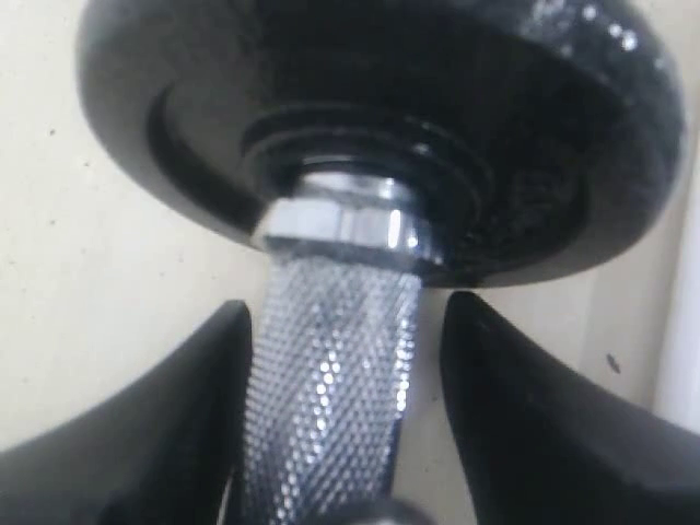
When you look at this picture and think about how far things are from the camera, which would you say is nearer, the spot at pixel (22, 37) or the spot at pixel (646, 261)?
The spot at pixel (646, 261), it seems.

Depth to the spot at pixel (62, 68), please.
Roughly 16.7 cm.

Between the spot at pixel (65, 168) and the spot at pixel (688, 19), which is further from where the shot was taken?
That's the spot at pixel (65, 168).

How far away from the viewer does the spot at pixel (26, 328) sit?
Roughly 15.1 cm.

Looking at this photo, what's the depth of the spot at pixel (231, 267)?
The camera is 14.4 cm from the spot at pixel (231, 267).

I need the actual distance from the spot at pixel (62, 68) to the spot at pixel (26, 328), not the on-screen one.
roughly 7.9 cm

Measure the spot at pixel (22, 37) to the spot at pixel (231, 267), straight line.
I'd say 10.4 cm.

